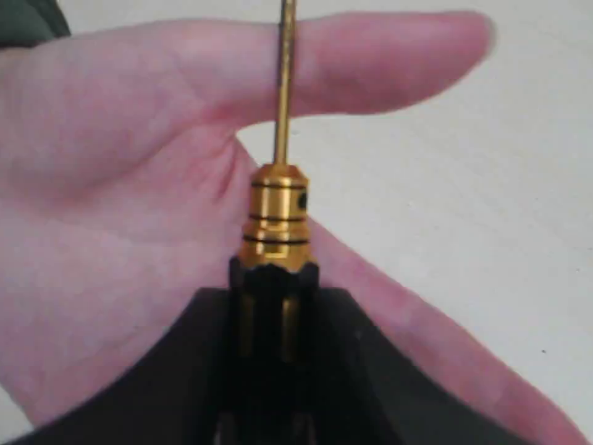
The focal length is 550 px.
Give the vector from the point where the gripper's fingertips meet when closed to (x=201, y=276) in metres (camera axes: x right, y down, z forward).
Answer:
(-0.016, -0.011, 0.003)

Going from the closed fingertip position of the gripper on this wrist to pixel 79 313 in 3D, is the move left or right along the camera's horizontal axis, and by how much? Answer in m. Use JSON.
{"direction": "left", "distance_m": 0.043}

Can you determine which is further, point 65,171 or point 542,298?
point 542,298

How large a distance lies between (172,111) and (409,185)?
0.676ft

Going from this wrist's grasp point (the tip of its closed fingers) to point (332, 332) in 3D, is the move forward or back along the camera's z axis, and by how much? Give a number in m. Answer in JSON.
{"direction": "back", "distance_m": 0.023}

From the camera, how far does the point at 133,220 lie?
0.123 metres

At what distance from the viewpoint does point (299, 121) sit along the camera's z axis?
30.7 centimetres

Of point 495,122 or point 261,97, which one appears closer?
point 261,97

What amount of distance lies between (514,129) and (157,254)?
0.811ft

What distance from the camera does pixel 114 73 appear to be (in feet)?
0.346

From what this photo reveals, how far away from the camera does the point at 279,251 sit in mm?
108

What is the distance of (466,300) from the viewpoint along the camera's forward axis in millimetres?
280

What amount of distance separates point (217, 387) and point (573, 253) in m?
0.246

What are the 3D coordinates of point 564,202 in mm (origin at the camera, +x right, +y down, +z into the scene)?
(139, -11, 299)

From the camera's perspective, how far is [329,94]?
0.369ft

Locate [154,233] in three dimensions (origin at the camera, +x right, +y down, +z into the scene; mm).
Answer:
(-32, 2, 124)

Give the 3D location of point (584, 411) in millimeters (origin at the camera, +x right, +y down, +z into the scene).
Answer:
(132, 87, 267)

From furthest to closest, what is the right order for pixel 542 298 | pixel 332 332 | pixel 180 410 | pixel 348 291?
pixel 542 298 > pixel 348 291 > pixel 332 332 > pixel 180 410

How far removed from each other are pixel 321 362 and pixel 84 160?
0.207 ft

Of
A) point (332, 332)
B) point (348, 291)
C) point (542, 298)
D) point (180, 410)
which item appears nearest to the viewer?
point (180, 410)

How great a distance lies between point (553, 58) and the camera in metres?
0.327

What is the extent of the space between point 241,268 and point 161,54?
0.147ft

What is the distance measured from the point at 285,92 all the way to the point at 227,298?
43 mm

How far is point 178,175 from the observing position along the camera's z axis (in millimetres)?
120

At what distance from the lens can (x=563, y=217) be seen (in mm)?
296

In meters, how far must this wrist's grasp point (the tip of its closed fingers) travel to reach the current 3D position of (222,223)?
0.026
